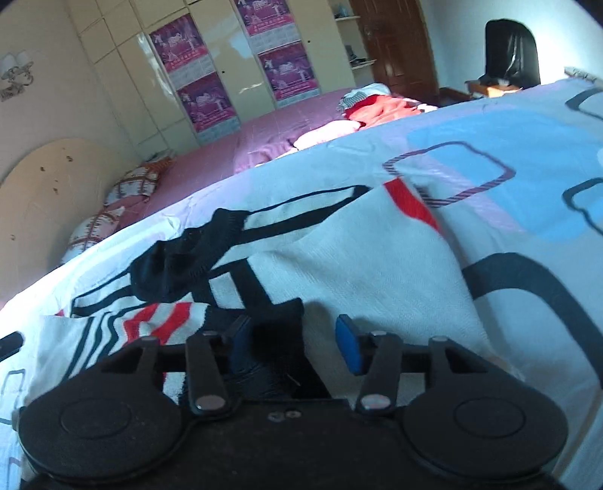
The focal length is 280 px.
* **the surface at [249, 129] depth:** 1579 mm
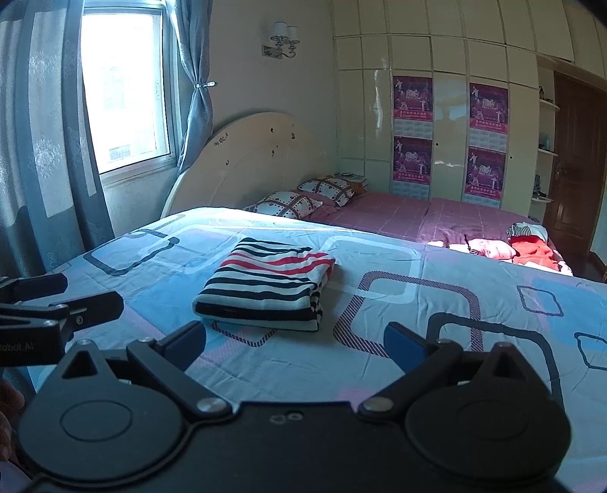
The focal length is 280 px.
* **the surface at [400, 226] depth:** 1634 mm
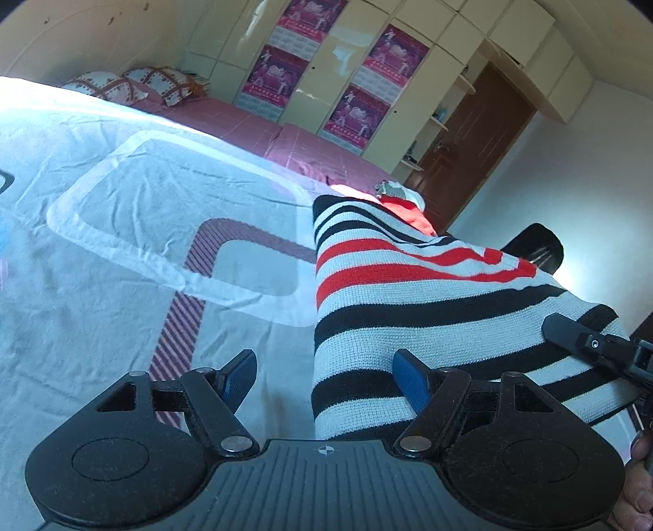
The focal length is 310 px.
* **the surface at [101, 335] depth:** 138 mm
